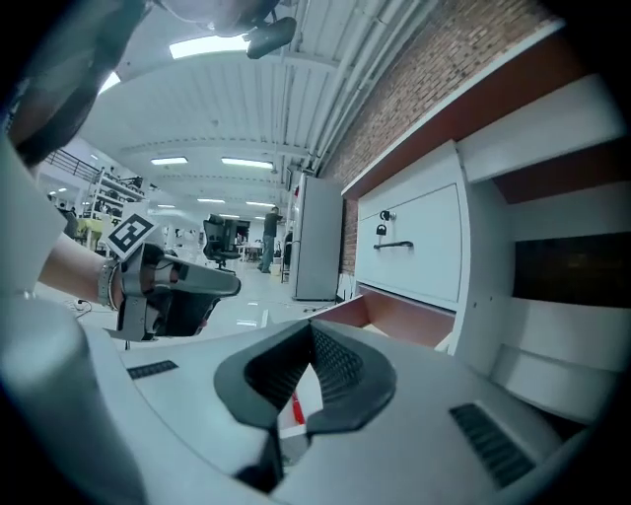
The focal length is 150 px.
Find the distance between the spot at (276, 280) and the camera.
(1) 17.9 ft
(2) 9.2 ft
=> (2) 9.2 ft
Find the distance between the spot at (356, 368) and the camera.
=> 0.2 ft
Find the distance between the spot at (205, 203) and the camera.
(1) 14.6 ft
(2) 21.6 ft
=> (1) 14.6 ft
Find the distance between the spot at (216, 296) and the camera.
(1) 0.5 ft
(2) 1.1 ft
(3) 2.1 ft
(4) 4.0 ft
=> (1) 0.5 ft
